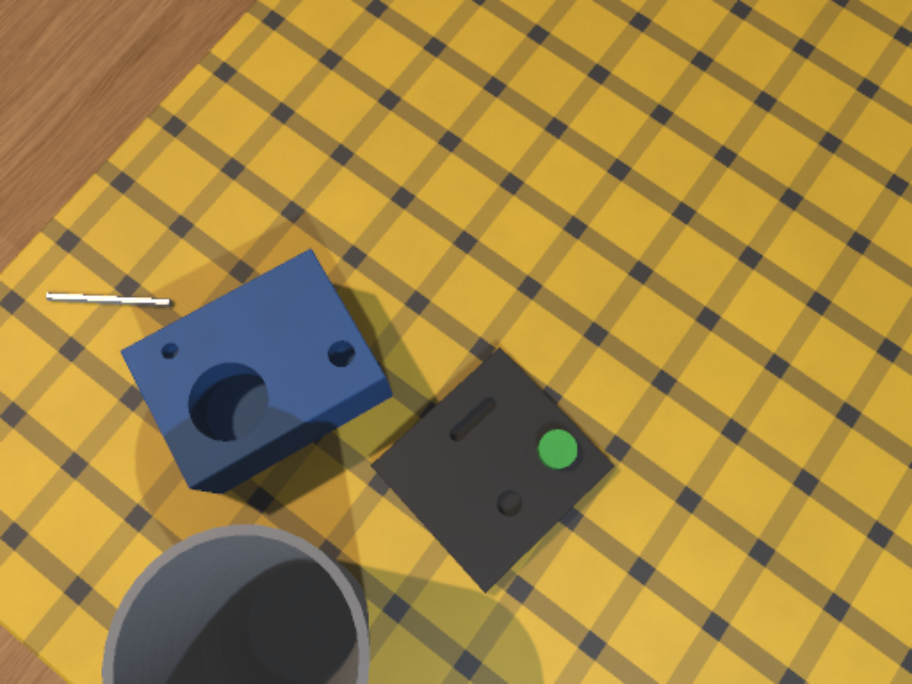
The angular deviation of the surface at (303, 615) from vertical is 90°.
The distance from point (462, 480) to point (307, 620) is 8cm.
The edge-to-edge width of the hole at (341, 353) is 1cm.
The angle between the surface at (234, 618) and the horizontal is 84°.
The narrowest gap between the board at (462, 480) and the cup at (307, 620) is 3cm.
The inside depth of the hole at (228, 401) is 2cm.
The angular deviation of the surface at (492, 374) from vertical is 90°.
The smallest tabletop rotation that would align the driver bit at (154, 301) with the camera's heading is 89°.
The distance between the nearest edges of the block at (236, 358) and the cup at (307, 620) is 3cm.
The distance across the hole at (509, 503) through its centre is 1cm.
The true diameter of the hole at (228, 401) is 3cm.
